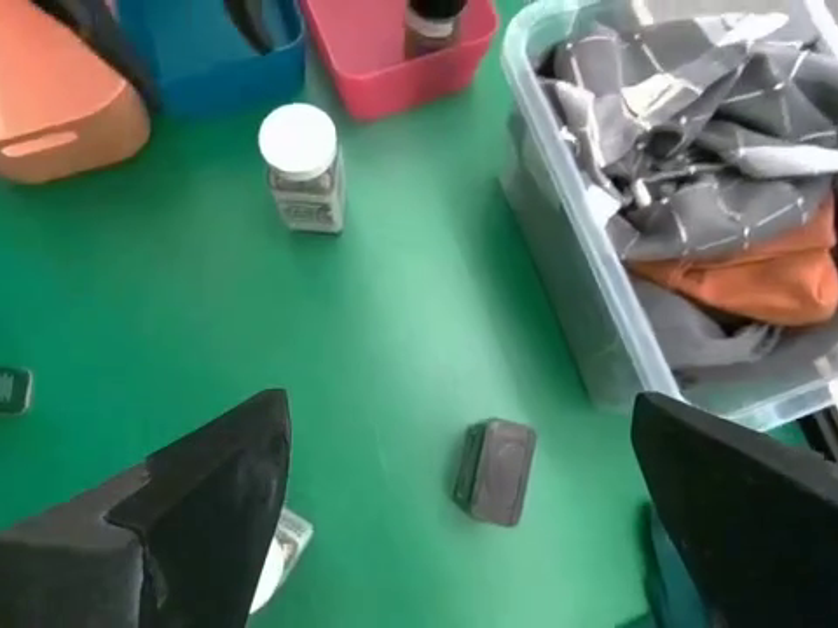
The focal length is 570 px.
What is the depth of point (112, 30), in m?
0.228
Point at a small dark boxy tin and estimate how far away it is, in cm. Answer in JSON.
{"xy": [498, 471], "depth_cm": 32.2}
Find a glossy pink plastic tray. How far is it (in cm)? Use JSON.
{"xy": [397, 79], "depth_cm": 42.0}
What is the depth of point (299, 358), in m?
0.417
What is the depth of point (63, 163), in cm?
41.5
